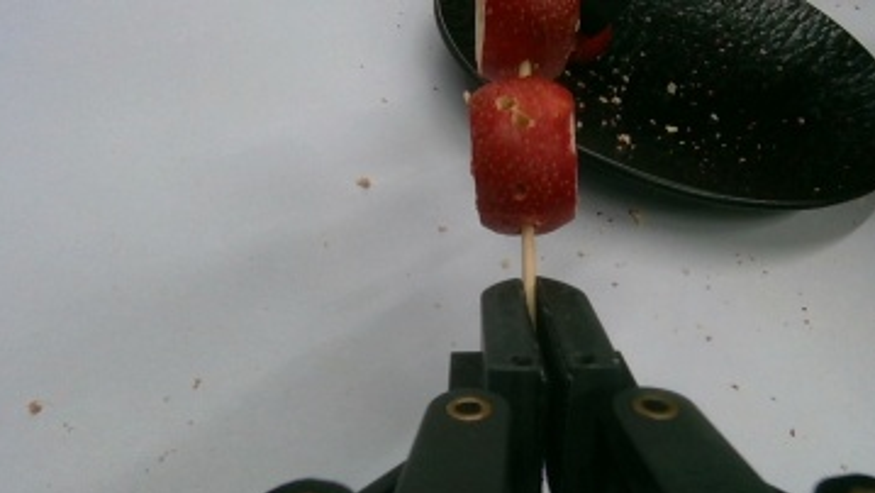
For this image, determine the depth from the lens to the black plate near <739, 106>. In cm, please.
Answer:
23.0
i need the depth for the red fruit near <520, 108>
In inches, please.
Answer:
3.5
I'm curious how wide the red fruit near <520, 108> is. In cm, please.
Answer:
1.8
